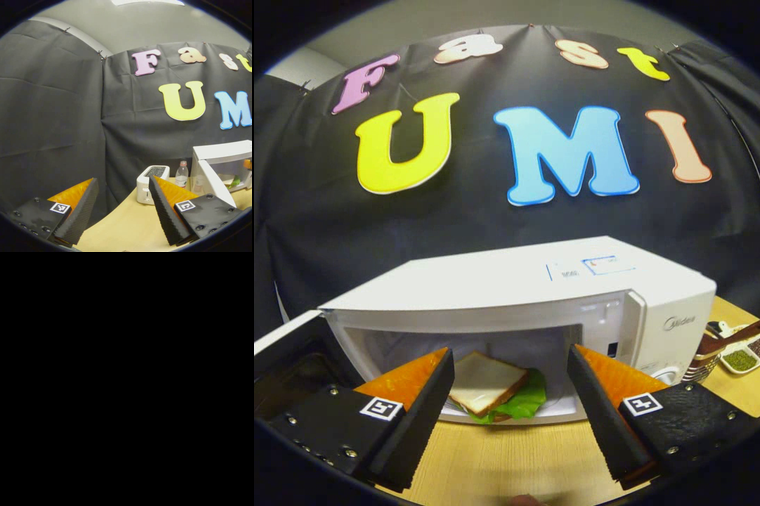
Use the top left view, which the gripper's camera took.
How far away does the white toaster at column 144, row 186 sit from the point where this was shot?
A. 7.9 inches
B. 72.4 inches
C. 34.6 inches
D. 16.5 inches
D
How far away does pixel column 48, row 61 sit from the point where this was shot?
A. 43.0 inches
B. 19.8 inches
B
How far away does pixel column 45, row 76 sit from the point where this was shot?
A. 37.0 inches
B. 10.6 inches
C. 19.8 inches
C
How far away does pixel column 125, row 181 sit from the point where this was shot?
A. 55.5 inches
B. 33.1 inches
B
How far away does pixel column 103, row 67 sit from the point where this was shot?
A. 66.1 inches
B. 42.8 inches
B
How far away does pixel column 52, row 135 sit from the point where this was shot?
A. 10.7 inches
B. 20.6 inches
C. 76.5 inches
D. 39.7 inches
B
